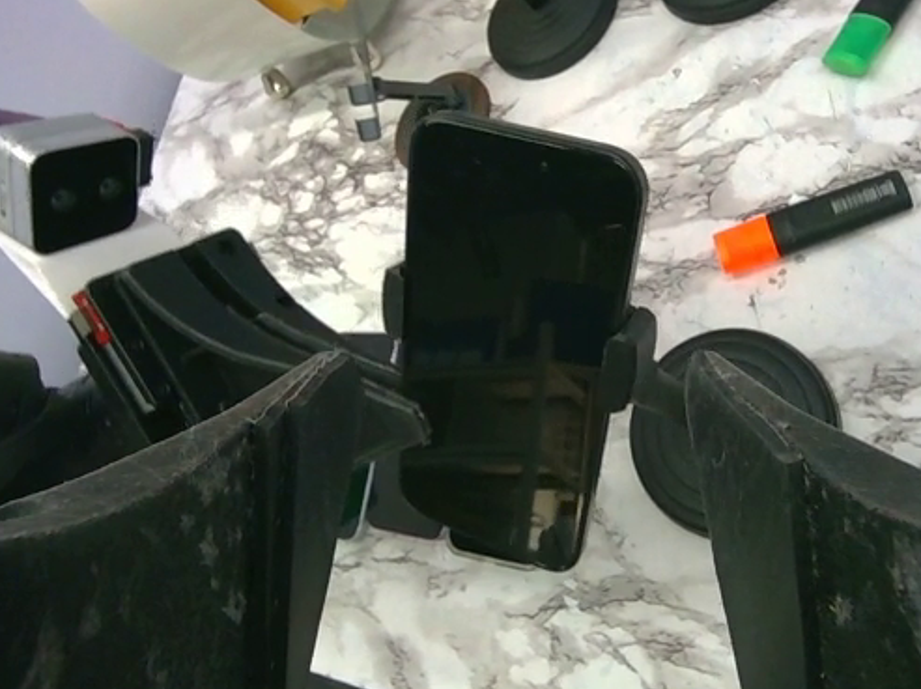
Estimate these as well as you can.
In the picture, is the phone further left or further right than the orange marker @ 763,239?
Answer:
left
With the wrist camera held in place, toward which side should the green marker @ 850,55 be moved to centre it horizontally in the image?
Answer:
left
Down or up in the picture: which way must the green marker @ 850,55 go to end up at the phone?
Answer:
down
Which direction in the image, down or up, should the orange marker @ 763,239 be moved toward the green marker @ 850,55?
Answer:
up
